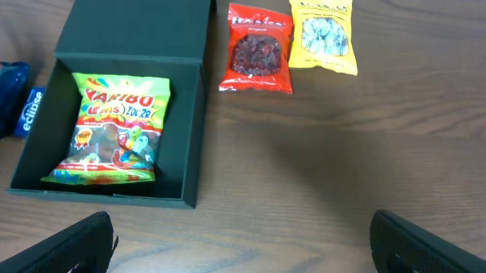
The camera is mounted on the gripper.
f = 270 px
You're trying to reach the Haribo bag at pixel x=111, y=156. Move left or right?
I'd say left.
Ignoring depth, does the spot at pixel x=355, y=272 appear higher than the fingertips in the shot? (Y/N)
N.
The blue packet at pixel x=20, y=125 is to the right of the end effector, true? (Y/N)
N
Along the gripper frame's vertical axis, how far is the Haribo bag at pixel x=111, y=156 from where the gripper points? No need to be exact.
The up/down move of the end effector in its own frame that lines it up with the Haribo bag at pixel x=111, y=156 is 10 centimetres down.
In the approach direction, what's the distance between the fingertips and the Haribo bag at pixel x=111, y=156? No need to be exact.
Something like 23 centimetres.
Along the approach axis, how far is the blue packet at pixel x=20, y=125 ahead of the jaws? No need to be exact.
Still 28 centimetres.
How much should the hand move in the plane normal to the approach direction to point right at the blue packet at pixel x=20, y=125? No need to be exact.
The gripper should go 31 centimetres left and 7 centimetres down.
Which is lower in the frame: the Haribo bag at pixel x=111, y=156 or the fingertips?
In the frame, the fingertips appear lower than the Haribo bag at pixel x=111, y=156.
